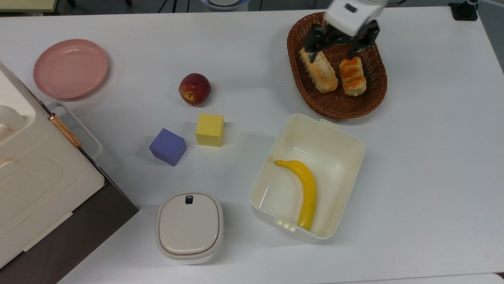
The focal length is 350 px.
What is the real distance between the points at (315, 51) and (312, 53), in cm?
1.7
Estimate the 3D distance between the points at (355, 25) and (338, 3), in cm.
4.9
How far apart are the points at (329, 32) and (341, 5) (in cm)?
10.4
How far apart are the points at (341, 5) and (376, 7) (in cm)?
5.8
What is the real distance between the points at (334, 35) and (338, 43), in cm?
3.4
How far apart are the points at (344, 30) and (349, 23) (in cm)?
1.5
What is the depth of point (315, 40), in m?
0.71
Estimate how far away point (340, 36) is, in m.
0.71
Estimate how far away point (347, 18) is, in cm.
59.0
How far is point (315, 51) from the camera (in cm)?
74.7
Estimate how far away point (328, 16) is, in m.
0.60
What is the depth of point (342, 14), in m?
0.59
